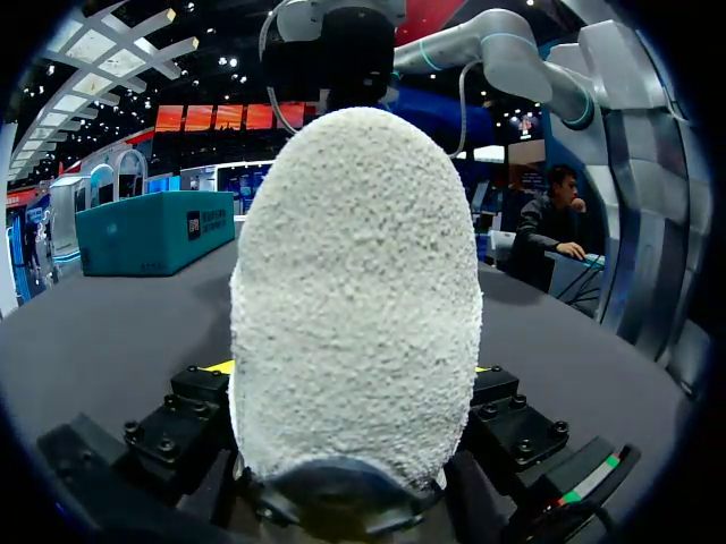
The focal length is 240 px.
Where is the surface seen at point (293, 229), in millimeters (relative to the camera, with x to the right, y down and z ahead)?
(-14, -9, 51)

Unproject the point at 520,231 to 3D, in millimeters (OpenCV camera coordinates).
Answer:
(936, -226, 1122)

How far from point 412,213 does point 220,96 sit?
20.297 feet

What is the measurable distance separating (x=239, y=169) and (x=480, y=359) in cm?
554.8

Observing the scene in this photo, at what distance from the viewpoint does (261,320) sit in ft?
0.162

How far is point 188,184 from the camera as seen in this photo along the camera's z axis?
4.249 metres

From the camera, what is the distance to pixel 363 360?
0.047 meters

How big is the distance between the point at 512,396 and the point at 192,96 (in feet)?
21.079

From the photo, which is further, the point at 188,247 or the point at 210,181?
the point at 210,181

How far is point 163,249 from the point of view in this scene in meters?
0.297

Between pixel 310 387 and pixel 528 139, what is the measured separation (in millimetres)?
5455

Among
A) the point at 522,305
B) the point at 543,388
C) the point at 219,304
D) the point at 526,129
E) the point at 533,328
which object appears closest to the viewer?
the point at 543,388

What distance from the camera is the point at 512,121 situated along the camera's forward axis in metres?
3.533

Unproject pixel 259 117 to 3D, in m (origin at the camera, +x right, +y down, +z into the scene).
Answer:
(-2.133, -3.418, 4.210)

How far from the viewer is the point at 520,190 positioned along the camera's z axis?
3.734m

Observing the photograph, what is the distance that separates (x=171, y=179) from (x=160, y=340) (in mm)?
6049

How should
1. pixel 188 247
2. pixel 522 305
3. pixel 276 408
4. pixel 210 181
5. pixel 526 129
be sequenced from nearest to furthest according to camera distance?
pixel 276 408 → pixel 522 305 → pixel 188 247 → pixel 526 129 → pixel 210 181

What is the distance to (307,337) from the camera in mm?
48

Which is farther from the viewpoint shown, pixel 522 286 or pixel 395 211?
pixel 522 286

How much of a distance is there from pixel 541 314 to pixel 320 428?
0.310 metres

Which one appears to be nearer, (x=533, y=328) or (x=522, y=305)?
(x=533, y=328)

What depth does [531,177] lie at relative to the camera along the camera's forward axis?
3461mm

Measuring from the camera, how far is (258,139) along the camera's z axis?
14.410ft
